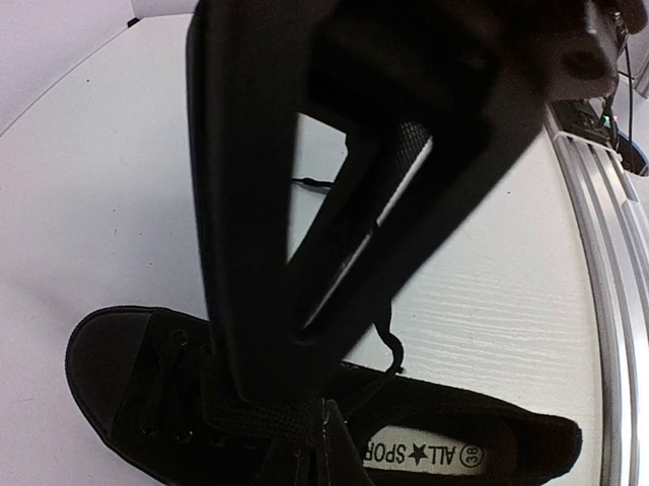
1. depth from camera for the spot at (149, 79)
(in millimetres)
382 mm
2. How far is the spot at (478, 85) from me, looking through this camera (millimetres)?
52 mm
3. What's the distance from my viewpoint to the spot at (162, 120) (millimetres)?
322 mm
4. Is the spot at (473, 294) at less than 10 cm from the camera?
No
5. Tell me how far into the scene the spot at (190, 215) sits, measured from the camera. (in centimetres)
24.8 cm
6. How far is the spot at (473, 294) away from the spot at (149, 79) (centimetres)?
43.7 cm
